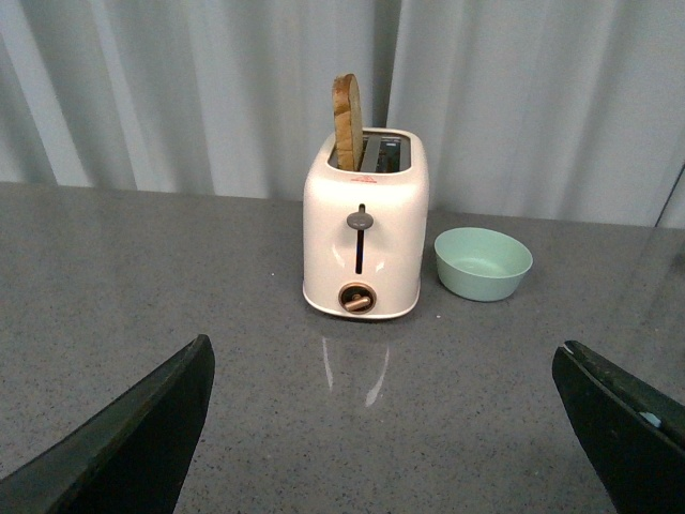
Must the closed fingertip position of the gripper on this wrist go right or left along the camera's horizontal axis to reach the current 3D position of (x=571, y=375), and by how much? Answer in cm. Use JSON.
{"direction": "right", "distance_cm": 4.2}

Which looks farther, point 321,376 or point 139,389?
point 321,376

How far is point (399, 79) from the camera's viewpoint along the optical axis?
0.611 meters

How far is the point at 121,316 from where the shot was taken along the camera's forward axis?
48.1cm

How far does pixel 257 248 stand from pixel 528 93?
453mm

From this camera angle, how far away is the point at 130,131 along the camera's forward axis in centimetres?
70.3

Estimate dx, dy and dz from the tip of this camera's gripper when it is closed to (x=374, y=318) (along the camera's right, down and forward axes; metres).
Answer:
(0.025, 0.038, 0.356)

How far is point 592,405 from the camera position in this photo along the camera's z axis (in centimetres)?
8.6

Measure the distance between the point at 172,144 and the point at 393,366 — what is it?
560mm

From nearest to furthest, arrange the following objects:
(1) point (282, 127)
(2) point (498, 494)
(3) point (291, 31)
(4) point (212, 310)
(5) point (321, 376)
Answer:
(2) point (498, 494) → (5) point (321, 376) → (4) point (212, 310) → (3) point (291, 31) → (1) point (282, 127)

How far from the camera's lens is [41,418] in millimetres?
363

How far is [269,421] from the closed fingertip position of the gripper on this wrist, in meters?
0.295

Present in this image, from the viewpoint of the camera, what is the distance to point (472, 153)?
0.683m

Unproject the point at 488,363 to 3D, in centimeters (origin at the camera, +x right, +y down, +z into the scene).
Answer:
(14.7, 10.1, 42.9)

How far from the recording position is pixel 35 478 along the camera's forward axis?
59 mm

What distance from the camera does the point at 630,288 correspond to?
552 millimetres

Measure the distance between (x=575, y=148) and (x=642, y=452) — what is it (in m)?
0.691

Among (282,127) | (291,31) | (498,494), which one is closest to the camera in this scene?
(498,494)

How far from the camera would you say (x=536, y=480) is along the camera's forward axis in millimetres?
323

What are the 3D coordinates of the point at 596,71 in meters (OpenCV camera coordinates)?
(0.357, -0.269, 0.593)

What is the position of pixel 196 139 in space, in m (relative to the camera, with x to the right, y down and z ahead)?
(-0.249, -0.211, 0.727)

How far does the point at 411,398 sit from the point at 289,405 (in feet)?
0.362

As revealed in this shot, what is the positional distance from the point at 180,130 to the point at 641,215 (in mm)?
784

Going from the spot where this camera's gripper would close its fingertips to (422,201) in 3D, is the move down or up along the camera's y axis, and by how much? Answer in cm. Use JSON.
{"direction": "up", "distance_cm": 7.9}

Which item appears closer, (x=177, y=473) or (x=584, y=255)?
(x=177, y=473)

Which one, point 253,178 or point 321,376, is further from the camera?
point 253,178

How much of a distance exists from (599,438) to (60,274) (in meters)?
0.628
